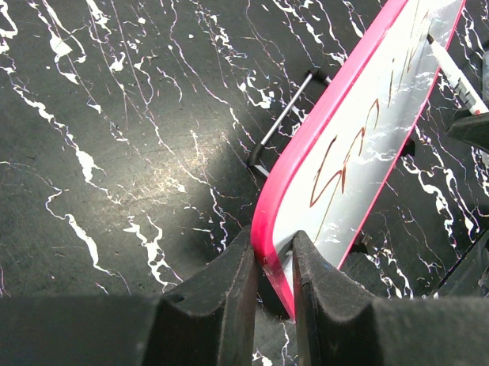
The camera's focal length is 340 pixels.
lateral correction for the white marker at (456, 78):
12.9 centimetres right
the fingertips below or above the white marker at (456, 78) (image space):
below
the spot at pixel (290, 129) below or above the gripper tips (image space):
above
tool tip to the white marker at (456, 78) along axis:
13.5 centimetres
